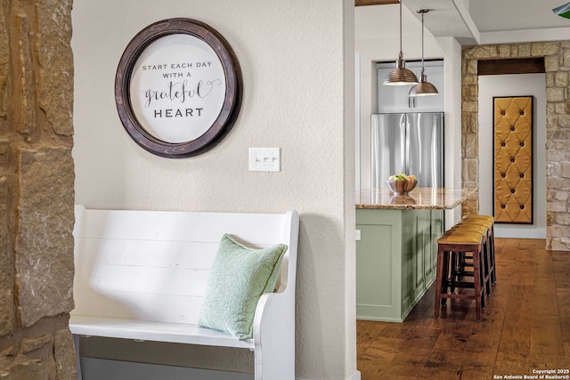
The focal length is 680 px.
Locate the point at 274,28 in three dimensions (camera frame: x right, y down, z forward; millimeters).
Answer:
(-48, -758, 3172)

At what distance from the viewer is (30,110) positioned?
1.09 m

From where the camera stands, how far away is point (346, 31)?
311 centimetres

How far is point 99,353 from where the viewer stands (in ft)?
11.8

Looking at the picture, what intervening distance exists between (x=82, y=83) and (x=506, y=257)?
19.2 ft

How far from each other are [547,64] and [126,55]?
6517 mm

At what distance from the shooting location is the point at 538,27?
8.27m

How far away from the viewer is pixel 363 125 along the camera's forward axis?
306 inches

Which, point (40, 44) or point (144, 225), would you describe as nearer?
point (40, 44)

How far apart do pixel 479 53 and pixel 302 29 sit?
20.0ft

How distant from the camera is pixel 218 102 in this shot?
129 inches

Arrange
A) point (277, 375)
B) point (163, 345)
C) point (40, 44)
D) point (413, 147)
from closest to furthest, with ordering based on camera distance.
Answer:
1. point (40, 44)
2. point (277, 375)
3. point (163, 345)
4. point (413, 147)

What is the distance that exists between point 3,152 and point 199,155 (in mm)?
2303

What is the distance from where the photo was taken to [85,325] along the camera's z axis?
3.04m

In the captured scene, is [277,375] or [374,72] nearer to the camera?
[277,375]

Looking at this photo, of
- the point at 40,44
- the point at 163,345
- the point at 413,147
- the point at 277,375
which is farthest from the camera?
the point at 413,147

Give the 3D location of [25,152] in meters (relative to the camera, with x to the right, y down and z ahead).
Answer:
(-0.41, -0.06, 1.08)

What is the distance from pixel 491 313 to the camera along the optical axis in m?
5.01

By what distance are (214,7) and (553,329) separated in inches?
120

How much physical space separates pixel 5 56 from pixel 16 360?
1.56 ft

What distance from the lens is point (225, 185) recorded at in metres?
3.30

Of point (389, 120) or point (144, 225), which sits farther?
point (389, 120)

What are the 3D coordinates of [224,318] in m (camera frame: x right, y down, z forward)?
(-0.25, 0.53, 2.82)
